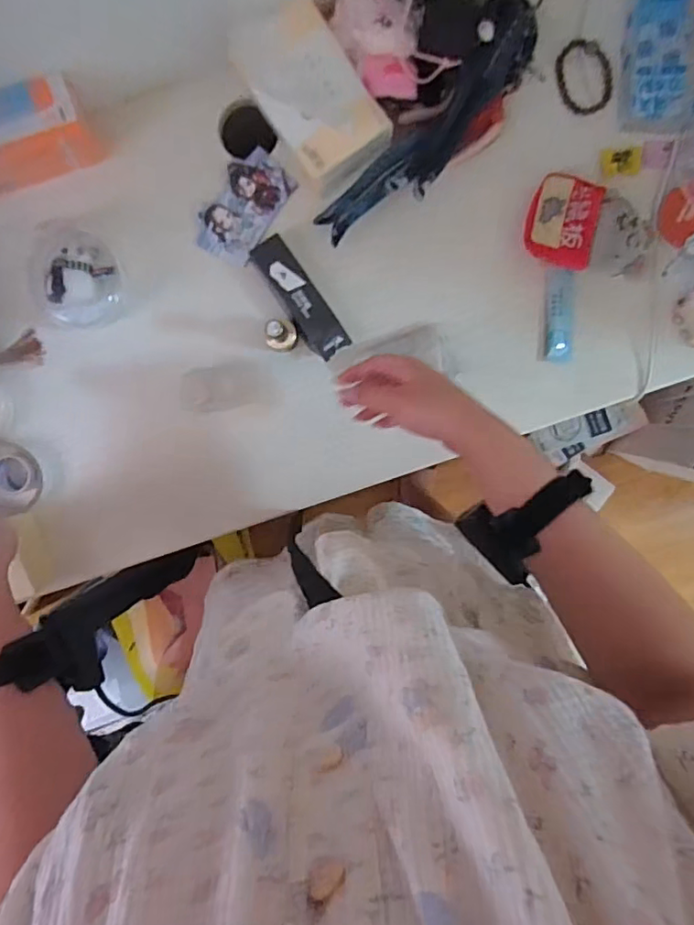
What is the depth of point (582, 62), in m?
0.594
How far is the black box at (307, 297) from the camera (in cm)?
61.3
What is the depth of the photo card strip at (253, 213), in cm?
61.4
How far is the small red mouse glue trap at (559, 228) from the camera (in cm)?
58.9
